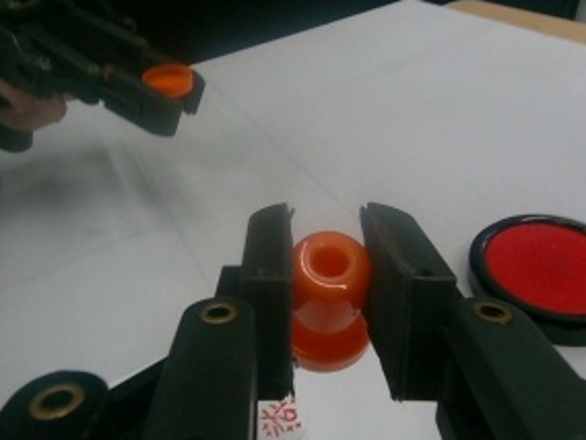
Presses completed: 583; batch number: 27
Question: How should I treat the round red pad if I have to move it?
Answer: Hold it by the black rim.

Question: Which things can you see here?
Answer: I can see dark gripper jaws, a shiny orange object with a rounded top, a round red pad with a black rim, a small piece with a red pattern, and another dark gripper with an orange piece.

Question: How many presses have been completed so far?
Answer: So far, 583 presses have been completed.

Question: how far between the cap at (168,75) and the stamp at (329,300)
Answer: Estimated: 19.9 centimetres.

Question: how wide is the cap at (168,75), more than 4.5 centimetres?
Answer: no

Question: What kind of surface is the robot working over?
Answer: It is working over a plain white tabletop or sheet.

